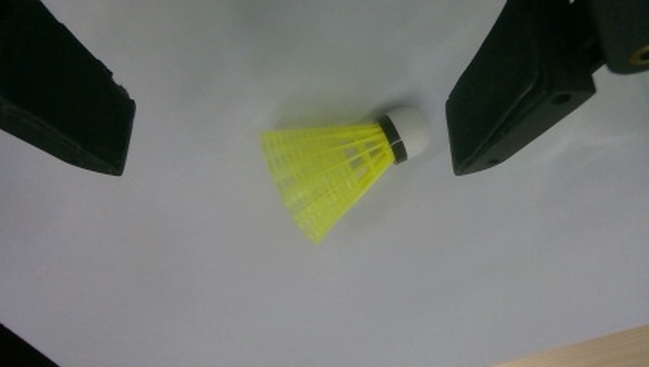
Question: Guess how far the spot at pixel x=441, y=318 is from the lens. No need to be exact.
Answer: approximately 24 cm

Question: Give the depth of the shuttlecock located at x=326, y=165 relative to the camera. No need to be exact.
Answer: approximately 16 cm

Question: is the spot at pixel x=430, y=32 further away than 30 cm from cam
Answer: no

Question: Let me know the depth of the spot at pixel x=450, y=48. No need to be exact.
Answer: approximately 16 cm

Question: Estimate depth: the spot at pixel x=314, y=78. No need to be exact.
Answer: approximately 18 cm

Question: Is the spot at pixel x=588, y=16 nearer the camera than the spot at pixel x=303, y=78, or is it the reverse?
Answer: the spot at pixel x=588, y=16

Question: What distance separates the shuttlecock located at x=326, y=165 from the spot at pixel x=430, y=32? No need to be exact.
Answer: approximately 8 cm

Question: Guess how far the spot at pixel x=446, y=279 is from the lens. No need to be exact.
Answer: approximately 22 cm

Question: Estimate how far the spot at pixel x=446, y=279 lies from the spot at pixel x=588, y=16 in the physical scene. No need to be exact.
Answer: approximately 20 cm

